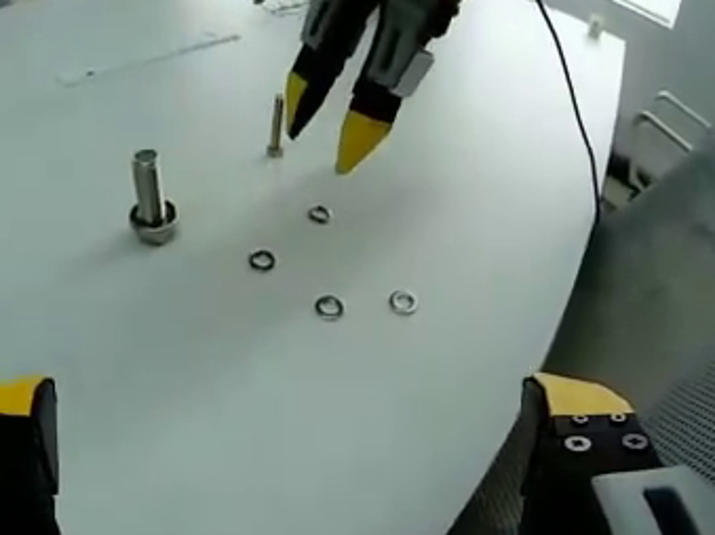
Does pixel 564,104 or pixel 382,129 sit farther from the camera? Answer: Pixel 564,104 is the more distant one.
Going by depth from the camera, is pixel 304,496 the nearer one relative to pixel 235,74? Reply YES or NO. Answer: YES
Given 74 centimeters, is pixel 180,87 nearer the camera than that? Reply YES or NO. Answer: YES
